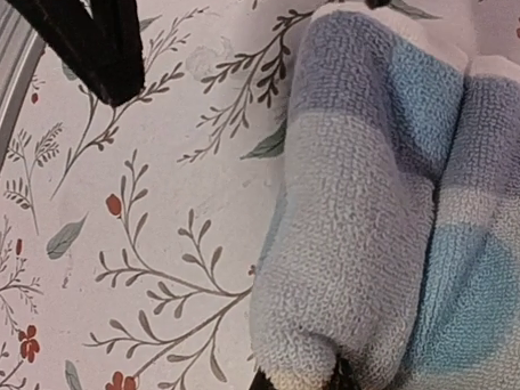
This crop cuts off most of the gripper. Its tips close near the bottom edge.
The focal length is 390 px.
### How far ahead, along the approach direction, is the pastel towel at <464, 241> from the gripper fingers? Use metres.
About 0.016 m

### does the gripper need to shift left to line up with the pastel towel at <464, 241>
No

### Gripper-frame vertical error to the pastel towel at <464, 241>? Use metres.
Up: 0.031 m

